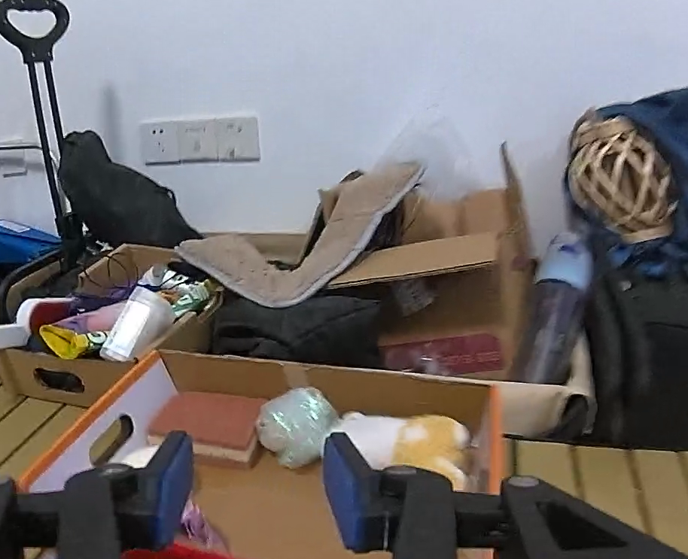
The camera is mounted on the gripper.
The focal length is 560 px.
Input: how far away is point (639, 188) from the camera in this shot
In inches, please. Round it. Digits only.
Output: 30
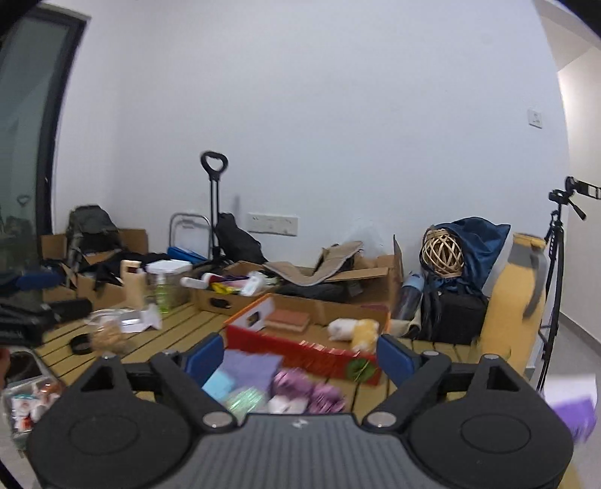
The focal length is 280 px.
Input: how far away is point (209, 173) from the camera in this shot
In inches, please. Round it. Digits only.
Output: 42
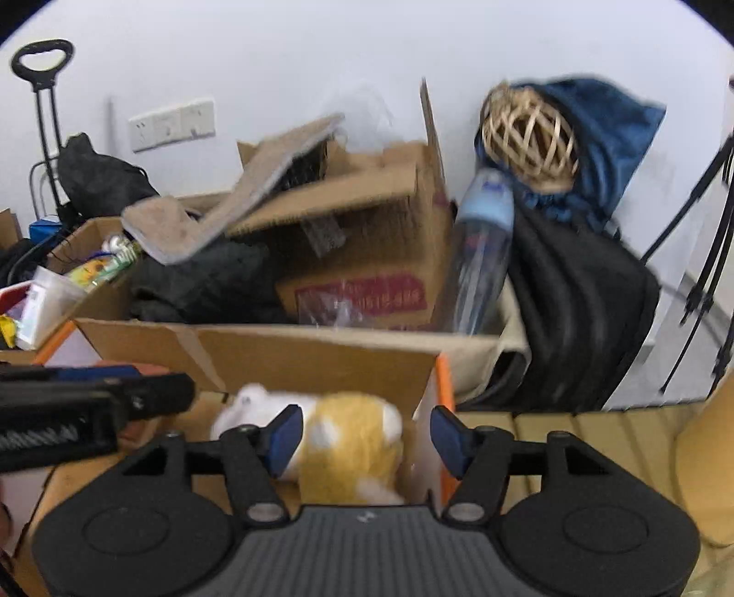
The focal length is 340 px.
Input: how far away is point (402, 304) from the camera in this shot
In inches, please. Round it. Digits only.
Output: 15
